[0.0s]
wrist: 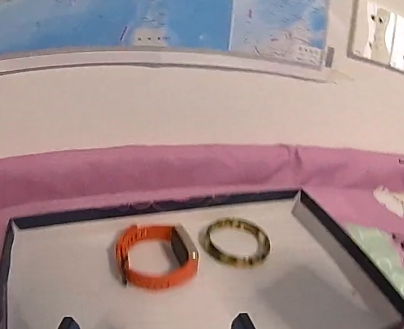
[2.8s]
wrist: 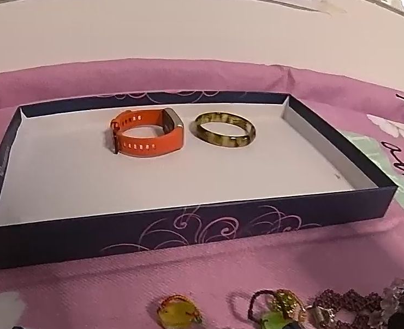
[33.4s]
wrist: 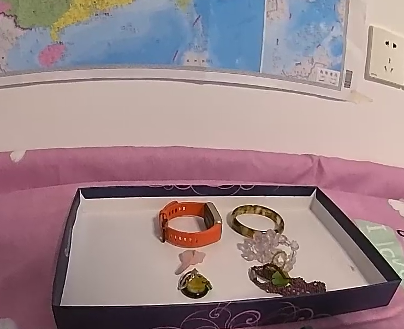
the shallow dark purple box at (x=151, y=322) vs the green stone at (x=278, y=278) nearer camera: shallow dark purple box
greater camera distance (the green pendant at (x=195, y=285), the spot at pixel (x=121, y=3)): spot at pixel (x=121, y=3)
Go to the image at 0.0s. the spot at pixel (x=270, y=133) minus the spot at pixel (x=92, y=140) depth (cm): 7.8
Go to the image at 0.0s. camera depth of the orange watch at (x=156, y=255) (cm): 27.3
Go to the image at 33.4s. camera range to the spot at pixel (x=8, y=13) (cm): 36.2
